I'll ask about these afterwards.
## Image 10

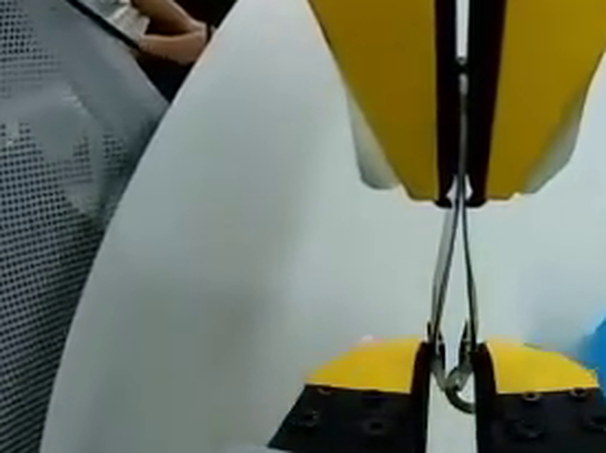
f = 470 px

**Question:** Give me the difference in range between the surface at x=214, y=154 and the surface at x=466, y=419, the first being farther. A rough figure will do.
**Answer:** 10 cm

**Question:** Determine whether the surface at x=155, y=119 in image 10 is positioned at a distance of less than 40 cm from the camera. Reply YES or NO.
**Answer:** YES

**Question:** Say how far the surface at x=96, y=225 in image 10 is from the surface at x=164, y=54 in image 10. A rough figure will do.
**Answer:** 50 cm

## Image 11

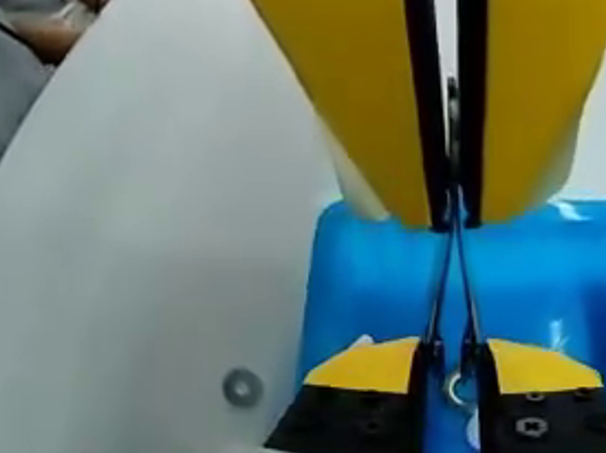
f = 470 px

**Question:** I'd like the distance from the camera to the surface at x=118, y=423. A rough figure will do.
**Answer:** 18 cm

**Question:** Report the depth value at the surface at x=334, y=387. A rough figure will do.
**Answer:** 9 cm

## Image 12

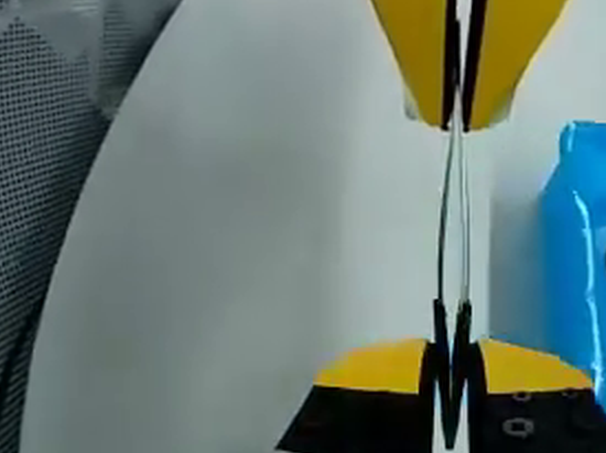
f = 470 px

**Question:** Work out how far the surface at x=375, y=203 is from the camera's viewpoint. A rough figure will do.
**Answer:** 23 cm

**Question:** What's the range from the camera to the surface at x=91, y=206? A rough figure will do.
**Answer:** 25 cm

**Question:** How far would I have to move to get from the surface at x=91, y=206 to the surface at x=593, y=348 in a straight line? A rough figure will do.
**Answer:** 25 cm

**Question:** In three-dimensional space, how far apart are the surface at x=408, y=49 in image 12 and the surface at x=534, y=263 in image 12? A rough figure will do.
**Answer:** 15 cm

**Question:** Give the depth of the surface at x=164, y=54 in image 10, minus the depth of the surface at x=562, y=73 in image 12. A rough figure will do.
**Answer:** 44 cm

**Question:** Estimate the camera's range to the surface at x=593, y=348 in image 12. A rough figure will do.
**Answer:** 14 cm

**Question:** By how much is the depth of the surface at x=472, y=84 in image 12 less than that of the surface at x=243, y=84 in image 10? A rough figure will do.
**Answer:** 20 cm

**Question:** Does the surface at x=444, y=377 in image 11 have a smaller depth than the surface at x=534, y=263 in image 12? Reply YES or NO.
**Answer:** YES

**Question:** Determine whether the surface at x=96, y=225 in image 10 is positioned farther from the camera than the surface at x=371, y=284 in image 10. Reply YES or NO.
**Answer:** YES

